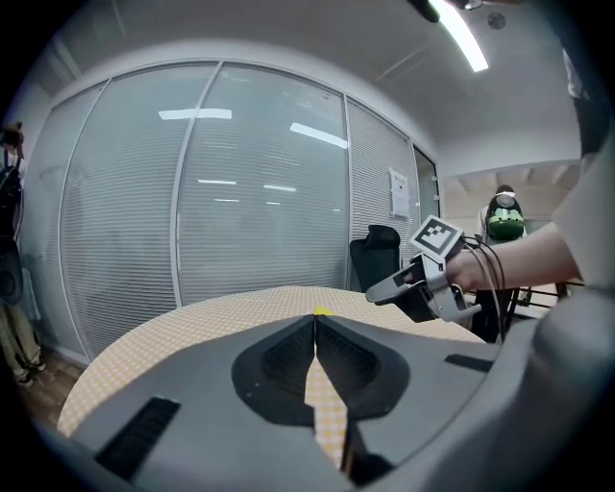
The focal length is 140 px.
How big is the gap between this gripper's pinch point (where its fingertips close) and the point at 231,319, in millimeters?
433

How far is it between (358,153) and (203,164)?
110.9 centimetres

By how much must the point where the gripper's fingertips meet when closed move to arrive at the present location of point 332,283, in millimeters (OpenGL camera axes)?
(165, -216, -882)

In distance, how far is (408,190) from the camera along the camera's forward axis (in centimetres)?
135.1

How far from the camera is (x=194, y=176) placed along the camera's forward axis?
23.96 inches

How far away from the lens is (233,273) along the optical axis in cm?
72.4

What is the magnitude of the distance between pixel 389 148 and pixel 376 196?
643 mm

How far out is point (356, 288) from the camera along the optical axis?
1.073 m

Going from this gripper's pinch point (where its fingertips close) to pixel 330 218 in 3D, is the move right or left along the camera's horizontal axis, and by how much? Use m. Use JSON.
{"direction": "right", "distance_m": 0.137}

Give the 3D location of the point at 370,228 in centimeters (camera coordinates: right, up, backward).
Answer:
(40.4, 11.4, -89.9)

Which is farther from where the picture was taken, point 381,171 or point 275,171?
point 381,171

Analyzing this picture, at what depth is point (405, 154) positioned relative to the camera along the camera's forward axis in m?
1.333

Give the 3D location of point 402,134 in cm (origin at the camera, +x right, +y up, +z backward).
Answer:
(114.4, 136.6, -132.8)

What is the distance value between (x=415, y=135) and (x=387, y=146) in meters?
0.955

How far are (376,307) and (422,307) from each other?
342mm

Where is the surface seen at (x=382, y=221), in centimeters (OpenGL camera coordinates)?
(64.7, 21.0, -117.1)

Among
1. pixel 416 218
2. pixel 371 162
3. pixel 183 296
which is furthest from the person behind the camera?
pixel 416 218

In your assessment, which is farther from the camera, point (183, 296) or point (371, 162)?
point (371, 162)

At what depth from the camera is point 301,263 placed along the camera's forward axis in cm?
88.5

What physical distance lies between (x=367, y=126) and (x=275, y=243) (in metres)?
1.361

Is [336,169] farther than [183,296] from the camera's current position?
Yes

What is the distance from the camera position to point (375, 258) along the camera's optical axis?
3.105ft

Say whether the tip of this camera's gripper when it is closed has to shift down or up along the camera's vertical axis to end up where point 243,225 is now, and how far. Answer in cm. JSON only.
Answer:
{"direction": "up", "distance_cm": 16.3}

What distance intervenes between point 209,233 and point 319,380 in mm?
765

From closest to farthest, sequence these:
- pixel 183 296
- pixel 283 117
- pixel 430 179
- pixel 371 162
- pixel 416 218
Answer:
pixel 183 296, pixel 283 117, pixel 371 162, pixel 416 218, pixel 430 179

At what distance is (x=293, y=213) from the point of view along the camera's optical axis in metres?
0.848

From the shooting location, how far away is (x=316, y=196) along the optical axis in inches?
35.57
